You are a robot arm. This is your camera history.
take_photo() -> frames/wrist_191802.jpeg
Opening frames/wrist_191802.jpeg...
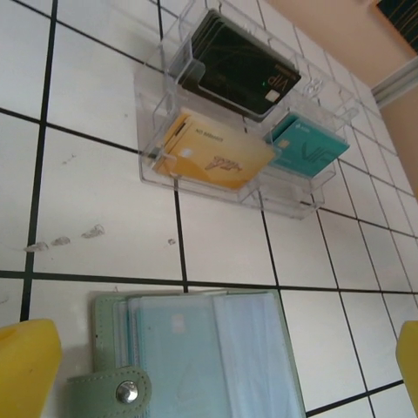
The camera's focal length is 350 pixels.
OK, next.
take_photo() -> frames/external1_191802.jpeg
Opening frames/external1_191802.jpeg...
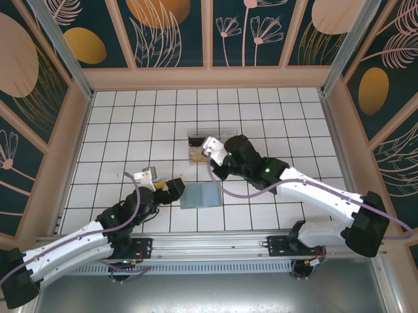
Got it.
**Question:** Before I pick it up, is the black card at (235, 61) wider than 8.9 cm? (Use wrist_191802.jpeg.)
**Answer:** No

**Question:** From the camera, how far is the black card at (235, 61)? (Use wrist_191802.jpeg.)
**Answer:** 24.5 cm

